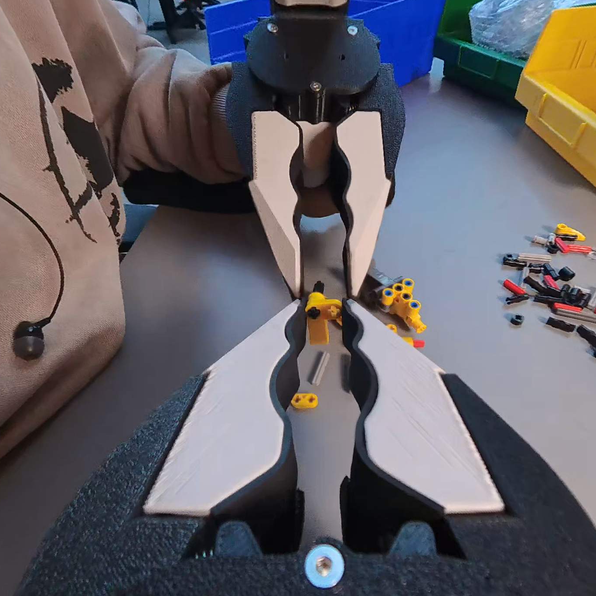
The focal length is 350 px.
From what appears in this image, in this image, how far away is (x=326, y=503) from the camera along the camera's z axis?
15.7 cm

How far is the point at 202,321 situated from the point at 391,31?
456 mm

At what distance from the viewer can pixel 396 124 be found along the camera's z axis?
196 mm

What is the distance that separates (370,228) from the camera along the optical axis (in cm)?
18.0

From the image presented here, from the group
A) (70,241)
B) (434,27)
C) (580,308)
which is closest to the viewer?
(580,308)

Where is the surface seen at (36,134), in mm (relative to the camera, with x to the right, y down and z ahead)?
(-155, -95, 241)

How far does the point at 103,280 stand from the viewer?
0.259m

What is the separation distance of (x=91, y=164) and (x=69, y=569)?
0.293 m

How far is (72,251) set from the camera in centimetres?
24.7

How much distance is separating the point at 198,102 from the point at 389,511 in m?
0.309

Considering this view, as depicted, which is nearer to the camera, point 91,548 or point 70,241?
point 91,548

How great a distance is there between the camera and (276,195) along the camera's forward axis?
0.186 m

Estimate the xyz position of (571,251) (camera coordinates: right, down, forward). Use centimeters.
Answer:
(21.5, -3.5, 26.3)

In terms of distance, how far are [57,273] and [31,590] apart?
0.218 meters

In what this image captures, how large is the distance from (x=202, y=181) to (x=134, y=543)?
327 mm

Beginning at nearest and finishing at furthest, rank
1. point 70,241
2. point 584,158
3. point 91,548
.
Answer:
point 91,548 → point 70,241 → point 584,158

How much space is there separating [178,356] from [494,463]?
206 mm

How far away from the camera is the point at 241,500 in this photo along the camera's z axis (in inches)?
2.43

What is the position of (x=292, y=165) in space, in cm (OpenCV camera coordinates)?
(-0.1, -6.8, 19.5)

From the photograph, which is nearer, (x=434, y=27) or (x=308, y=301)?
(x=308, y=301)

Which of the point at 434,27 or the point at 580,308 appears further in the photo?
the point at 434,27

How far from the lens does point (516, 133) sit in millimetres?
422

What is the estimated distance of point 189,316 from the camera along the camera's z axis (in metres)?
0.260
